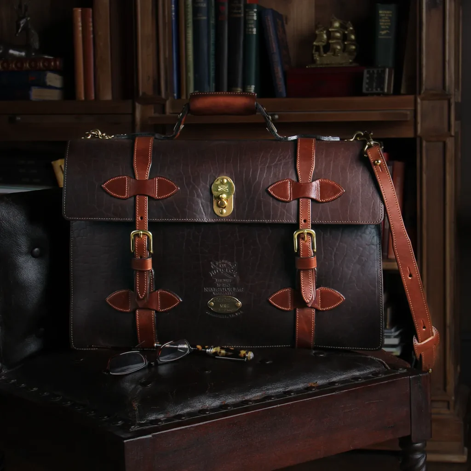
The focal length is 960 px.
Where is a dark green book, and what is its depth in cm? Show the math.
Location: (385, 34)
Edge pixels: (384, 66), (387, 3)
Size in pixels = sqrt((387 - 384)^2 + (66 - 3)^2) = 63 px
True size ≈ 12.2 cm
Distance = focal length * true size / size in pixels = 960 * 12.2 / 63 = 185.9 cm
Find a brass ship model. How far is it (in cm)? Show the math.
Location: (334, 44)
Edge pixels: (318, 66), (349, 21)
Size in pixels = sqrt((349 - 318)^2 + (66 - 21)^2) = 55 px
True size ≈ 10.9 cm
Distance = focal length * true size / size in pixels = 960 * 10.9 / 55 = 190.3 cm
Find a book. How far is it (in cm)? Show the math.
Location: (399, 195)
Edge pixels: (391, 258), (399, 161)
Size in pixels = sqrt((399 - 391)^2 + (258 - 161)^2) = 97 px
True size ≈ 18.8 cm
Distance = focal length * true size / size in pixels = 960 * 18.8 / 97 = 186.1 cm
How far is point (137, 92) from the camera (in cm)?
185.0
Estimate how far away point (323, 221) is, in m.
1.377
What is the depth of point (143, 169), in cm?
140.2
